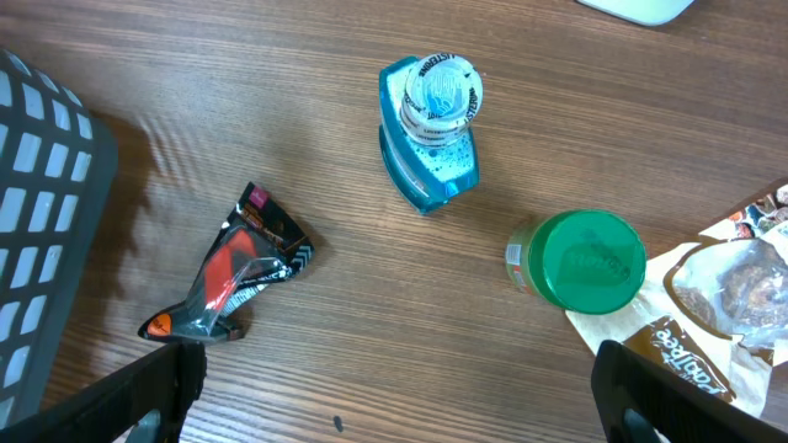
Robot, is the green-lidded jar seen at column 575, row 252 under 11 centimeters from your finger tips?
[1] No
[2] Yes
1

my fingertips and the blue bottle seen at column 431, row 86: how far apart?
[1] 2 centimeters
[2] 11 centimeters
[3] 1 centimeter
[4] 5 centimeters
2

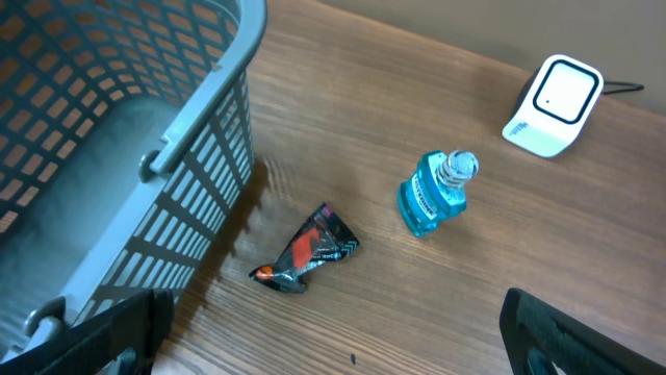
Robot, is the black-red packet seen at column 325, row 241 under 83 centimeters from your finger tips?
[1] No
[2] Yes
2

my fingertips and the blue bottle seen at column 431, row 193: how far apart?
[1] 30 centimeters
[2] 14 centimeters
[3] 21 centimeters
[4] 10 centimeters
1

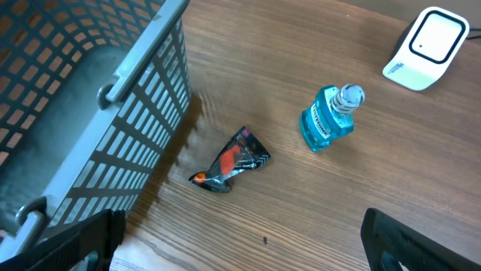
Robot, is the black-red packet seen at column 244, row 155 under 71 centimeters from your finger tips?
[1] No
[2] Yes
2

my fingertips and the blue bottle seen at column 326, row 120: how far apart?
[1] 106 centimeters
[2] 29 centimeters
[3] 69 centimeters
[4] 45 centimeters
2

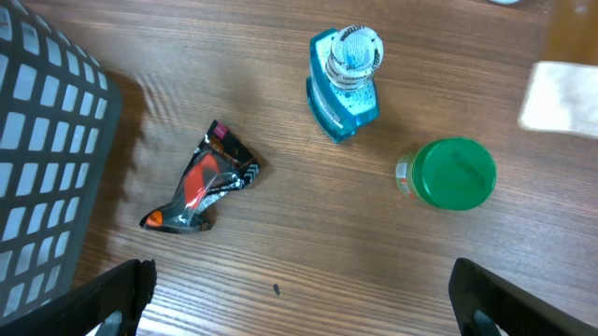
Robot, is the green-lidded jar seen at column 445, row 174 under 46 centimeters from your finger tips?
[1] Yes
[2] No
1

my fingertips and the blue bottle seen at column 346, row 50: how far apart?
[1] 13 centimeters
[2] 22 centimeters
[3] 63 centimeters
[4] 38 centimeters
1

